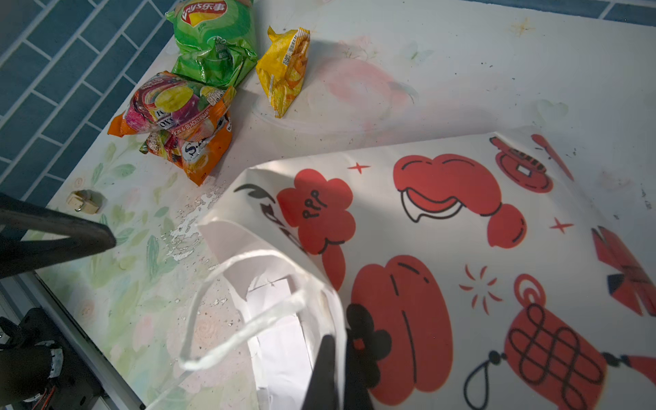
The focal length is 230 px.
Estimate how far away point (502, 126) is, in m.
0.296
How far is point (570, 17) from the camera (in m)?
0.319
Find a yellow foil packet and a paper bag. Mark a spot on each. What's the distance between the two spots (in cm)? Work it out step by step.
Yellow foil packet: at (281, 66), depth ≈ 32.2 cm
Paper bag: at (520, 306), depth ≈ 12.8 cm
Gap in the image plane ≈ 29.9 cm
Depth gap = 32.2 − 12.8 = 19.4 cm
Total distance = √(gap in the image plane² + depth gap²) = √(29.9² + 19.4²) = 35.6 cm
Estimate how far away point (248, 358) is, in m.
0.279
